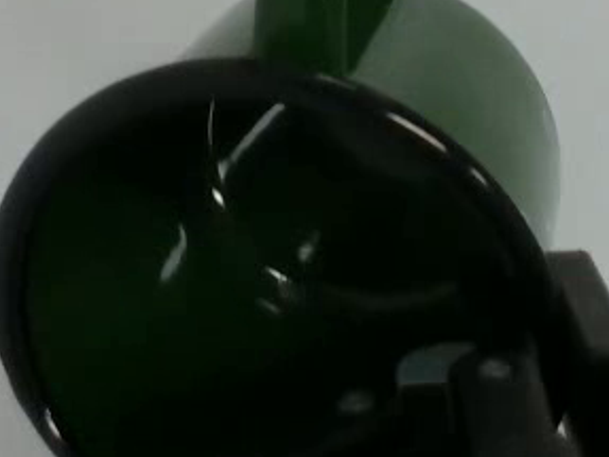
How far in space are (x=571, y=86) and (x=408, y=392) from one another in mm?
179

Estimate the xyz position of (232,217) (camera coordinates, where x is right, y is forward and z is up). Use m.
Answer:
(-0.013, 0.233, 0.002)

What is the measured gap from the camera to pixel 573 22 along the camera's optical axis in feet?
1.035

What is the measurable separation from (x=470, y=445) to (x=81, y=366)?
0.326ft

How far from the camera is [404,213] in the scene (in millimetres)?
232

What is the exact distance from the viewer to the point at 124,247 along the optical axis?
21.9cm

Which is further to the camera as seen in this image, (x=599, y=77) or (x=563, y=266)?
(x=599, y=77)

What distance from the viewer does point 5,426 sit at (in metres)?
0.329

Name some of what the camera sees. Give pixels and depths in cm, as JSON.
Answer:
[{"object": "mug", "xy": [283, 243], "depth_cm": 23.5}]

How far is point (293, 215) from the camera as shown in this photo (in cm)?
23.3

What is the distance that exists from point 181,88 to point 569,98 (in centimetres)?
16.3

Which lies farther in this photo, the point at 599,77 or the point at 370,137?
the point at 599,77

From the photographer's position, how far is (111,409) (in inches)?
8.48

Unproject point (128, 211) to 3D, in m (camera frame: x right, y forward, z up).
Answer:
(-0.030, 0.218, 0.003)

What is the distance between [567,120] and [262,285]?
113mm

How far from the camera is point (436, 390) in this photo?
0.152 metres

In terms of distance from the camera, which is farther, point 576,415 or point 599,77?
point 599,77

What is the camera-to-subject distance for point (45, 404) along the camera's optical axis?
205mm
